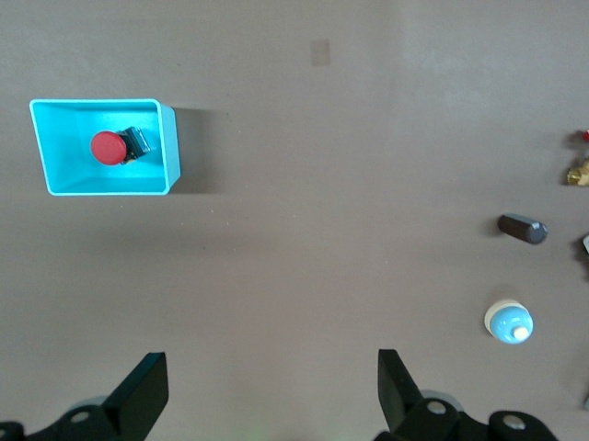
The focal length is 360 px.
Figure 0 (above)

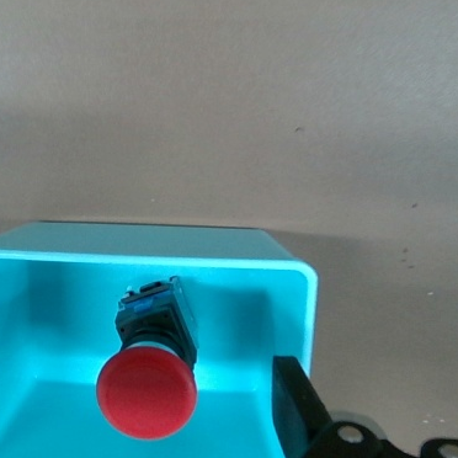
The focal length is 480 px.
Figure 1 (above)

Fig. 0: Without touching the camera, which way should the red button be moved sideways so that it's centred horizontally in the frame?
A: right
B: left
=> A: right
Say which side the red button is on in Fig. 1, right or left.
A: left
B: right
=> A: left
